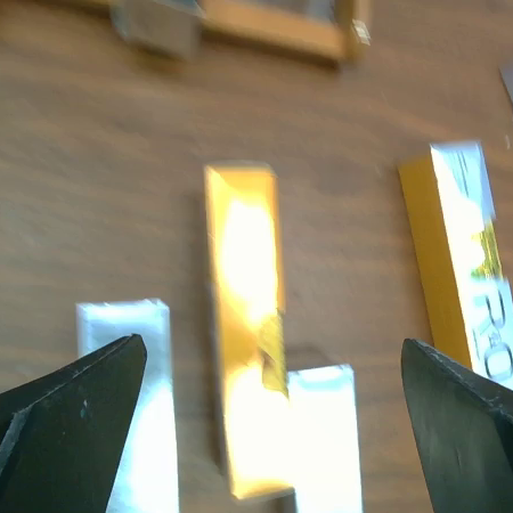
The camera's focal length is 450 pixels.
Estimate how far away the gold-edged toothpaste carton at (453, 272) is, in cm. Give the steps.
Actual span ≈ 5.7 cm
Edges: (420, 279), (500, 263)
Apparent span = √((500 - 420)² + (279 - 263)²) = 82 px
Depth = focal length · actual span / apparent span = 450 · 5.7 / 82 = 31.3 cm
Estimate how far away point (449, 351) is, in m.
0.33
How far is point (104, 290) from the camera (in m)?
0.27
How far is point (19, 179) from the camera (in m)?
0.26
